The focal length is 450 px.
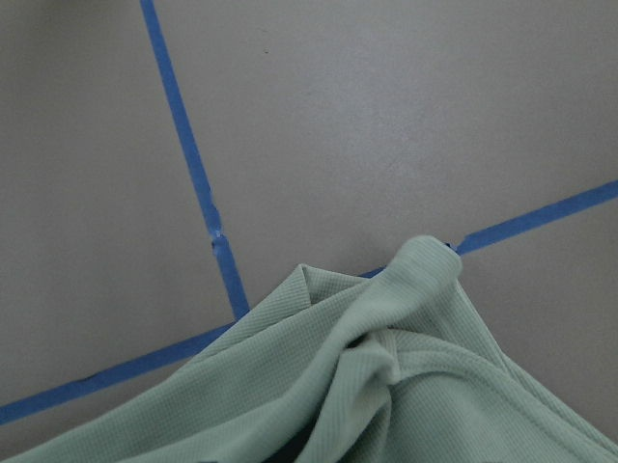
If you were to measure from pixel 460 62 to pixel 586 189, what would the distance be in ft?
0.386

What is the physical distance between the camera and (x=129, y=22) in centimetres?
35.0

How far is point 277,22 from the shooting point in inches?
13.22

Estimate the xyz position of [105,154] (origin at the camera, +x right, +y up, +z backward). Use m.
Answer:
(-0.139, 0.051, -0.303)

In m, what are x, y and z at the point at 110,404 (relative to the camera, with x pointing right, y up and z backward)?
(-0.107, -0.094, -0.239)

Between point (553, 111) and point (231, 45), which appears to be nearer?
point (553, 111)

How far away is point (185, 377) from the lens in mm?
231

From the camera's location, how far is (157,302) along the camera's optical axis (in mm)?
260

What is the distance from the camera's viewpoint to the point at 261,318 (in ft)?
0.804

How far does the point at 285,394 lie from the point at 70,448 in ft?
0.365

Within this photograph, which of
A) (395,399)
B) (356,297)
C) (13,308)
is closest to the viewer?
(395,399)

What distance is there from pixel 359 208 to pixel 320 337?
0.269 ft

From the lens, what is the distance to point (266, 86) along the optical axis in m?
0.314

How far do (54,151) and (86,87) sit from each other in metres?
0.056

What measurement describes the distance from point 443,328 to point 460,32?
213 millimetres

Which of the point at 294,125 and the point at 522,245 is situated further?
the point at 294,125

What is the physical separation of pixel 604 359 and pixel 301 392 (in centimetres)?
15.7

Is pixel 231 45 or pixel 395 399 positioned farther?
pixel 231 45

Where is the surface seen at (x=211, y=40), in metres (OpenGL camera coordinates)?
(-0.074, 0.142, -0.335)

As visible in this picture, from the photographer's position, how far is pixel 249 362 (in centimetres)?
23.3

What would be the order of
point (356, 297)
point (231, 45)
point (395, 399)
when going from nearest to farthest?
point (395, 399)
point (356, 297)
point (231, 45)

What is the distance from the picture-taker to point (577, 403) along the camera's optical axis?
8.77 inches

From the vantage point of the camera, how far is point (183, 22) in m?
0.345
